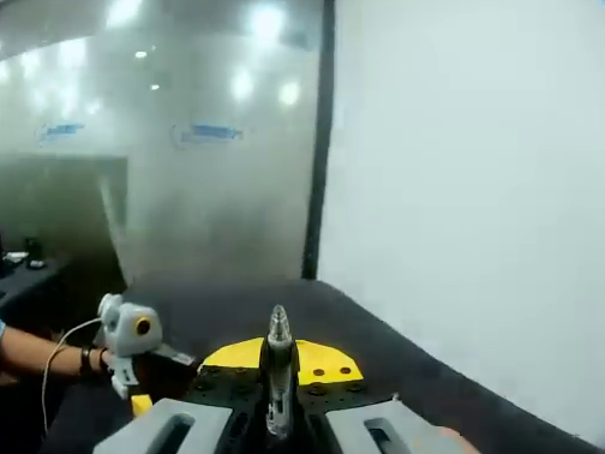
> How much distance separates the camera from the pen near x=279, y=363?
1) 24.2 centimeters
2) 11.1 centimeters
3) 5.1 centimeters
2
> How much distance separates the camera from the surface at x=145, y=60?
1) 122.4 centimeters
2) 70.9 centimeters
2
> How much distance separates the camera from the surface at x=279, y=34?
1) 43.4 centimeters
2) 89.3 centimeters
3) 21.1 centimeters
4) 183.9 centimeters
2
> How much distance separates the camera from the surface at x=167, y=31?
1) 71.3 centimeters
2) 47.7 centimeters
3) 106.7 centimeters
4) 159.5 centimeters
1
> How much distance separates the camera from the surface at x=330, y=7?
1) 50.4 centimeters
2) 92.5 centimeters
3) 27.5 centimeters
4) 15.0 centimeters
2
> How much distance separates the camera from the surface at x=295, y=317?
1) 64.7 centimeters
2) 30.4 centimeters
1
